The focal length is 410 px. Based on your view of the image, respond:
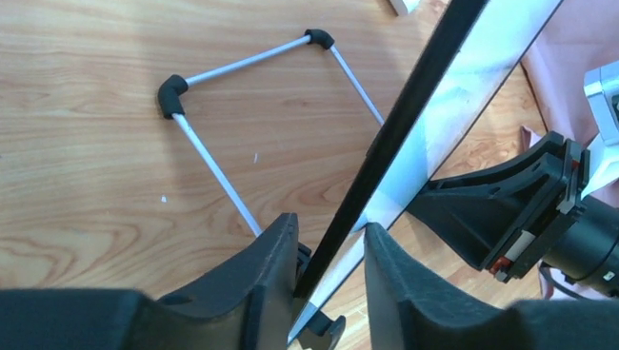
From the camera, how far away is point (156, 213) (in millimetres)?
210

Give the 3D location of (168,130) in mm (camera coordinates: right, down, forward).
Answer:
(-75, -24, 224)

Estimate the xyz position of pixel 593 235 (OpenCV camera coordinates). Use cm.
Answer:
(18.5, 3.9, 25.5)

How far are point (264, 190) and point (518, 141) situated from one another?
0.430 meters

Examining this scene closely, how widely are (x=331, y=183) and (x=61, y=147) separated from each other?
0.167 meters

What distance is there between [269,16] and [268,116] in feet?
0.254

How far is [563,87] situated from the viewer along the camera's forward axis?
0.634 metres

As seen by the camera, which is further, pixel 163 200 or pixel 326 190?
pixel 326 190

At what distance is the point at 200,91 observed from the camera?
0.795 feet

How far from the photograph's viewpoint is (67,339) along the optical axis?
0.105 feet

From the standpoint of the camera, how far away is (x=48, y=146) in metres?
0.186

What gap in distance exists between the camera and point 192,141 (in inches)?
8.94

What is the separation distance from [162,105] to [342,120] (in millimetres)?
141

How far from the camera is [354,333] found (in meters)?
0.276

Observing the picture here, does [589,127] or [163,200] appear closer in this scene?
[163,200]

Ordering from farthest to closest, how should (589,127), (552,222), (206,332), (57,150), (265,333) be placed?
(589,127)
(552,222)
(57,150)
(265,333)
(206,332)

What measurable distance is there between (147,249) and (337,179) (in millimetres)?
142

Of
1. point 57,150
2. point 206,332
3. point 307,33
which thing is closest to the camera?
point 206,332

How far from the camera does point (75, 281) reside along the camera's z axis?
0.180m

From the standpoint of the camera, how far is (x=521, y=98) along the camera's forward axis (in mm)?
591

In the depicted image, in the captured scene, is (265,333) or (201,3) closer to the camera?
(265,333)

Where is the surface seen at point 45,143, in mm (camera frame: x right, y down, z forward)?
(-116, -14, 185)

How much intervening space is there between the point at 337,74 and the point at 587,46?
1.750 ft
